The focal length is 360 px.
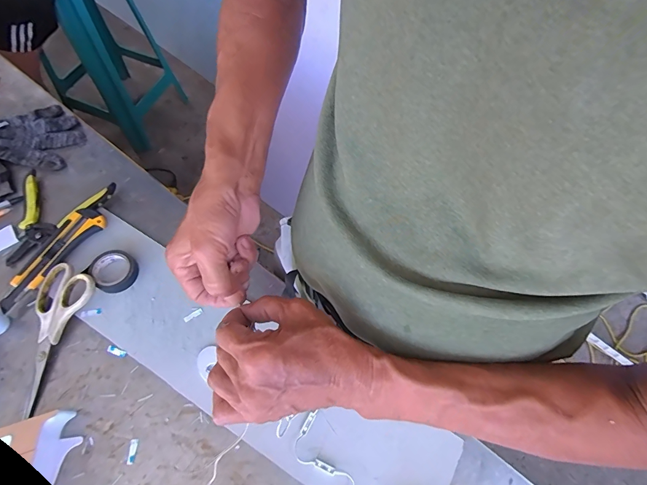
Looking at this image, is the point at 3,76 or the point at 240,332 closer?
the point at 240,332

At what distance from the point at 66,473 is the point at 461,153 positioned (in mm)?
520

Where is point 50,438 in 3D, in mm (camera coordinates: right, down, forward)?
(-314, 225, 408)

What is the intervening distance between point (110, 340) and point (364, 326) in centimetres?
35.8

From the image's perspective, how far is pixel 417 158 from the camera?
0.235 m

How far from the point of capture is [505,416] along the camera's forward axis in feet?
0.828

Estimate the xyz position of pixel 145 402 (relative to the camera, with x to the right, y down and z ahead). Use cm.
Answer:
(-21.8, 19.6, 43.6)

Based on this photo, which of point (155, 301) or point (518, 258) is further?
point (155, 301)

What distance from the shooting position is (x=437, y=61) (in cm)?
18.8

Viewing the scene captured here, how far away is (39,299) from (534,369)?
57.6cm

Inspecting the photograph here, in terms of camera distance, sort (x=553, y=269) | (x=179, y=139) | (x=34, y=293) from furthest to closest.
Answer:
1. (x=179, y=139)
2. (x=34, y=293)
3. (x=553, y=269)

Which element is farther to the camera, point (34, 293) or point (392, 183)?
point (34, 293)

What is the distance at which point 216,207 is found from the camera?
28.9 cm

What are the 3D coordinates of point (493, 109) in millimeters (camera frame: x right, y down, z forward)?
(84, -66, 176)

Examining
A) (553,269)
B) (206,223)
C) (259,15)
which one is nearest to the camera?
(553,269)

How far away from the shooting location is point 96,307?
478mm

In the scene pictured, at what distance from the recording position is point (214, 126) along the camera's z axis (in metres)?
0.320

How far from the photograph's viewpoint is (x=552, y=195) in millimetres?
178

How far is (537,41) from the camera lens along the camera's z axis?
0.145 metres

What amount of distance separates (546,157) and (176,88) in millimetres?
1858

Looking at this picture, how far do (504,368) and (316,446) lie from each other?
9.94 inches

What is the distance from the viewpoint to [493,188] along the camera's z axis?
20.1 centimetres

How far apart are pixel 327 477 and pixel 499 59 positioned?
437mm
